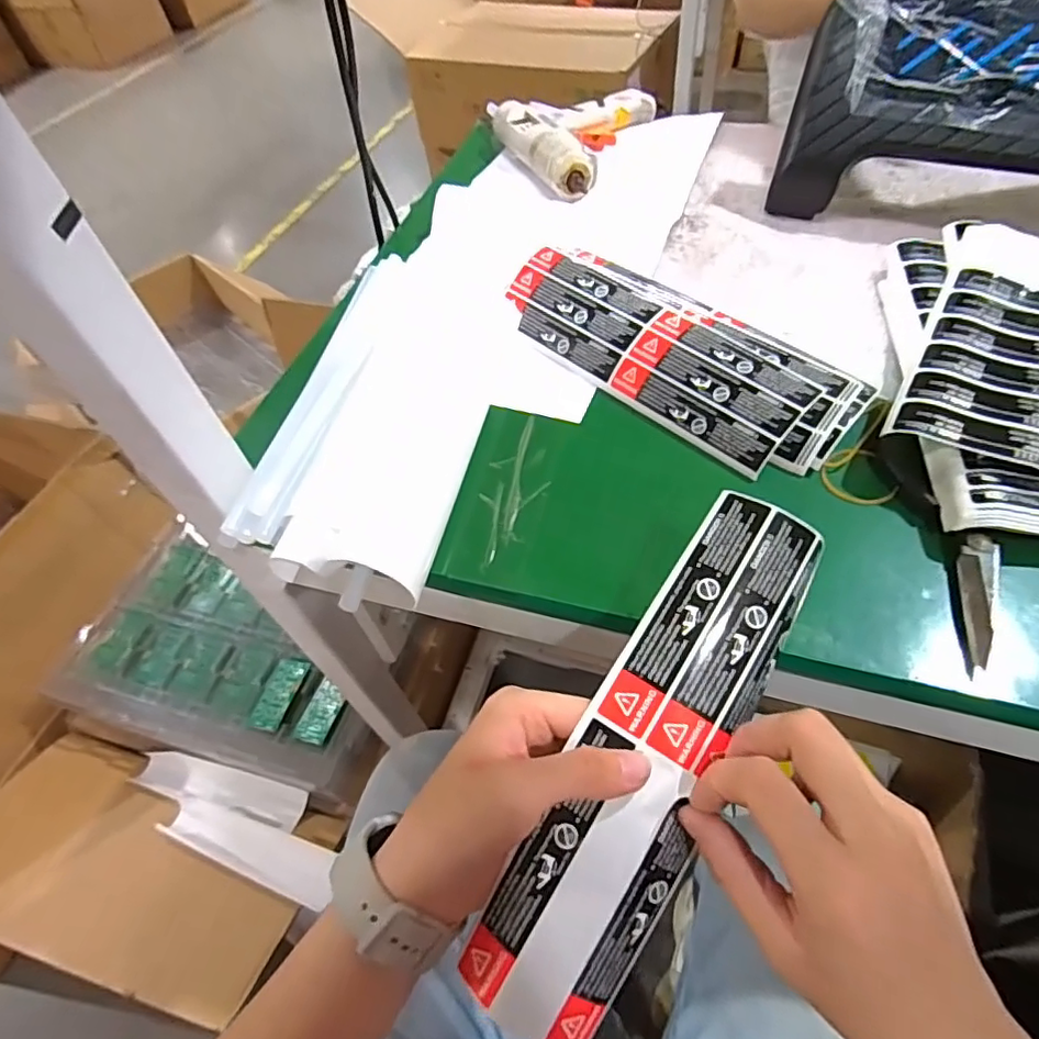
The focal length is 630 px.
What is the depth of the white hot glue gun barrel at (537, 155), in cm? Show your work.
Edges: (488, 103), (586, 194)
Real size ≈ 13.4 cm
Apparent size = √((586 - 488)² + (194 - 103)²) = 134 px
Distance = focal length · real size / apparent size = 630 · 13.4 / 134 = 63.0 cm
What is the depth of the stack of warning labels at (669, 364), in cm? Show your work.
Edges: (513, 278), (837, 445)
Real size ≈ 25.3 cm
Apparent size = √((837 - 513)² + (445 - 278)²) = 365 px
Distance = focal length · real size / apparent size = 630 · 25.3 / 365 = 43.7 cm
